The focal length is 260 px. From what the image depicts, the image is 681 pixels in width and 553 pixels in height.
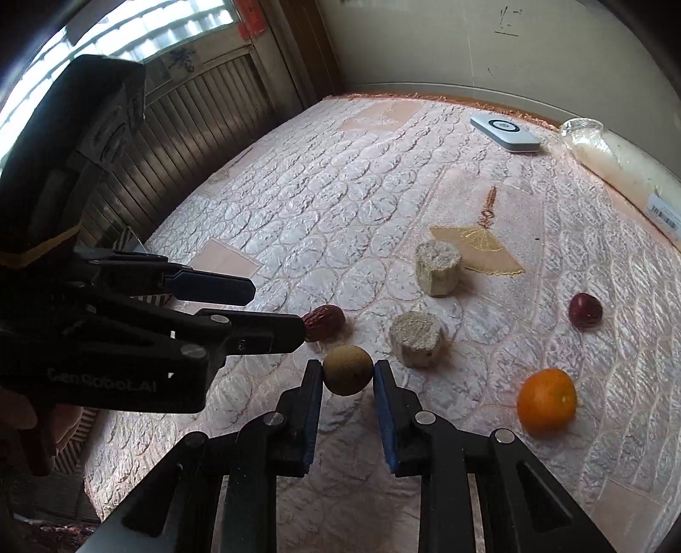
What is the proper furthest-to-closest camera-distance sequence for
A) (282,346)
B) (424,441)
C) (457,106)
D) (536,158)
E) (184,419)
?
(457,106), (536,158), (184,419), (282,346), (424,441)

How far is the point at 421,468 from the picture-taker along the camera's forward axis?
2.55 inches

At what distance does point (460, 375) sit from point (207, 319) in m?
0.12

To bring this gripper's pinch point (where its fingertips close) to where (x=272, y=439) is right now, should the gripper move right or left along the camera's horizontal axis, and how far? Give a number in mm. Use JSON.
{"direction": "left", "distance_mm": 23}

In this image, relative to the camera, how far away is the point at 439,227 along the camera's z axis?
7.29 inches

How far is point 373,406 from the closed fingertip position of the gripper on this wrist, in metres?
0.03

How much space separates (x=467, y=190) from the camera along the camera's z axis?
201mm

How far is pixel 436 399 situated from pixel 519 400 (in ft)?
0.15

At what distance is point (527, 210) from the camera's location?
17.3 cm

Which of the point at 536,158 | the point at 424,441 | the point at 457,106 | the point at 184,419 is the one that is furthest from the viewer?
the point at 457,106

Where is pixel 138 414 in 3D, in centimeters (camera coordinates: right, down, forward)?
(-18.2, 10.1, 16.5)

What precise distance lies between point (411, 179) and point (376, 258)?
0.10 metres

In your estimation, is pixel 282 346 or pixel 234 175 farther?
pixel 234 175

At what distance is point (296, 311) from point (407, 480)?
127 mm

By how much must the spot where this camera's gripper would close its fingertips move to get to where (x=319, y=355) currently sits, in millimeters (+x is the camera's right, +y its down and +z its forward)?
(-15, -4, 27)

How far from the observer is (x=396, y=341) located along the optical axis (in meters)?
0.13

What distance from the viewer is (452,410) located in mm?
120

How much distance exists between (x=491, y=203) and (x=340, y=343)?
172 millimetres

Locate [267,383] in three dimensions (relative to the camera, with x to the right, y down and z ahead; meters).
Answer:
(-0.047, 0.052, 0.154)

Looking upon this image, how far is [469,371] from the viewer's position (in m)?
0.13

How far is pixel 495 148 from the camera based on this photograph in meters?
0.23

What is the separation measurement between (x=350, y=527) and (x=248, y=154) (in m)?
0.49

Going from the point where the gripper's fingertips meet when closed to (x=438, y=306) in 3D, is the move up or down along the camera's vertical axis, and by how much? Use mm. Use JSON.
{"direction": "up", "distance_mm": 34}

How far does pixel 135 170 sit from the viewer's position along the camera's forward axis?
1.111 feet

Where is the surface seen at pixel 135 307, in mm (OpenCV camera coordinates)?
(-67, 2, 65)

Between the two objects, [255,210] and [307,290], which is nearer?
[307,290]
